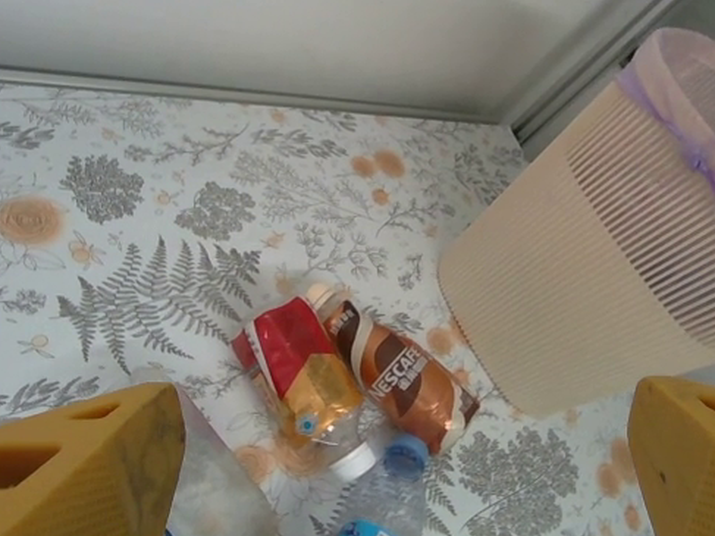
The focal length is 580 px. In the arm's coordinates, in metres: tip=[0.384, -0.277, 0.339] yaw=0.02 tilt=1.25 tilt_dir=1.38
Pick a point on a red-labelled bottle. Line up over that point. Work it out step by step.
Red-labelled bottle: at (295, 370)
Going straight down, the gripper lands: below the picture
Error right in the picture ≈ 0.083 m
Error up in the picture ≈ 0.139 m
Picture right, in the arm's axes = (cos(yaw), sin(yaw)) = (cos(0.02), sin(0.02)) = (1.000, 0.020)
Picture up, in the arm's axes = (-sin(yaw), cos(yaw)) = (-0.020, 1.000)
Move = error right × picture right + error up × picture up = 0.083 × (1.000, 0.020) + 0.139 × (-0.020, 1.000) = (0.080, 0.141) m
New position = tip + move = (0.384, -0.277) + (0.080, 0.141) = (0.464, -0.136) m
Length of the move = √(0.080² + 0.141²) = 0.162 m
Lined up already (within 0.02 m)? 0.162 ≥ 0.02, so no
